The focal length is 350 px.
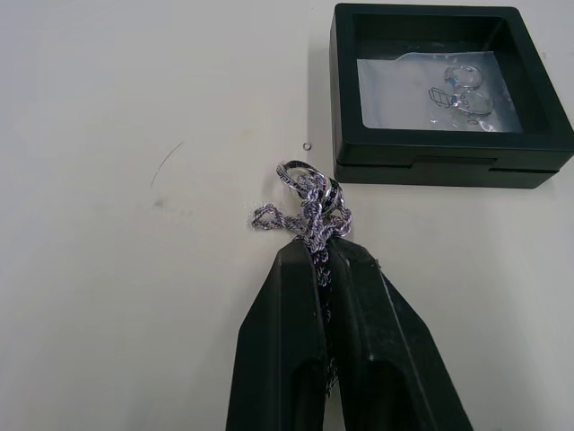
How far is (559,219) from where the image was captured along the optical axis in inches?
4.38

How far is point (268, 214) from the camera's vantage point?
0.363ft

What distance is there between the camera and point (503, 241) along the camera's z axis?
10.8 centimetres

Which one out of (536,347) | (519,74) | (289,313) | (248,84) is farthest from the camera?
(248,84)

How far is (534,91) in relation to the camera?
0.11 m

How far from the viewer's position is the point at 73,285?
10.4 centimetres

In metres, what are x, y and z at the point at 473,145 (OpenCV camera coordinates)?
(0.053, -0.020, 0.099)

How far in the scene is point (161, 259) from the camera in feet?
0.35

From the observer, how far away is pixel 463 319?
0.10m

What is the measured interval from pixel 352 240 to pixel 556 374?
63 mm

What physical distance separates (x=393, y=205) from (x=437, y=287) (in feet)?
0.10

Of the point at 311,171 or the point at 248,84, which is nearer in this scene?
the point at 311,171

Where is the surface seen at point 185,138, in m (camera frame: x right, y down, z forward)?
(-0.038, -0.028, 0.128)

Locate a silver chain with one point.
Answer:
(305, 207)

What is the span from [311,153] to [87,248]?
0.261ft

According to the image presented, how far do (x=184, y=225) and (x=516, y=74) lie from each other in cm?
12.3

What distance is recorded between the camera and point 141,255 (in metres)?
0.11
